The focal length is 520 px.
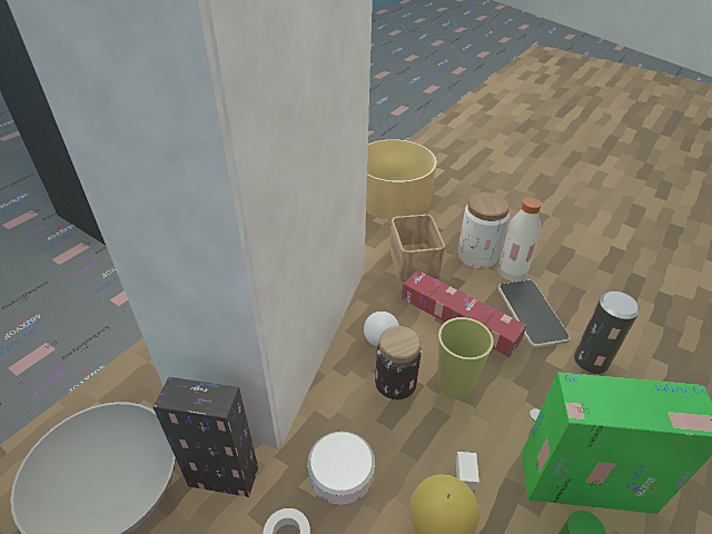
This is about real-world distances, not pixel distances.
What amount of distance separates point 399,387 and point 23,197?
2.112m

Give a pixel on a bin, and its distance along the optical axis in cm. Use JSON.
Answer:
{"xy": [416, 238], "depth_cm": 101.6}

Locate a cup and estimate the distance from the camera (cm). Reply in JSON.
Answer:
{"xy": [463, 344], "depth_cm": 76.8}

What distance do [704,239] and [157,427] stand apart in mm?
1066

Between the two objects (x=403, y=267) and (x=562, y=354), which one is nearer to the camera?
(x=562, y=354)

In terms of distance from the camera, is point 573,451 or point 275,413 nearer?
point 573,451

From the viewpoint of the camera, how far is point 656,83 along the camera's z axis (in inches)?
63.90

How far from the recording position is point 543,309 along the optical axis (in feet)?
2.923

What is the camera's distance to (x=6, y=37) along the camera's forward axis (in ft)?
4.944

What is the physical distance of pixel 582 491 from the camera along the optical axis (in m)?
0.627

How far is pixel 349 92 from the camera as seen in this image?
2.133ft

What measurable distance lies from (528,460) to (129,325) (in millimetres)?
1385

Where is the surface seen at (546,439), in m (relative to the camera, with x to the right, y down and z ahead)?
(0.221, 0.200, 0.602)

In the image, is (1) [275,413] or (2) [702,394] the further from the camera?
(1) [275,413]

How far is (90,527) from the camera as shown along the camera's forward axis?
0.621 metres

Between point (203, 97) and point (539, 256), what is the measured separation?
2.594 feet

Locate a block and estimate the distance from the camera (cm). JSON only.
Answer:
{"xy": [467, 468], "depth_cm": 66.4}

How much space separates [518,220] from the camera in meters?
0.883

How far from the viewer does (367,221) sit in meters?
1.082

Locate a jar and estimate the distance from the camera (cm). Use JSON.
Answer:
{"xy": [397, 362], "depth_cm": 70.3}

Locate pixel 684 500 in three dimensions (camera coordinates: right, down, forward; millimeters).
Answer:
(417, 295, 660)
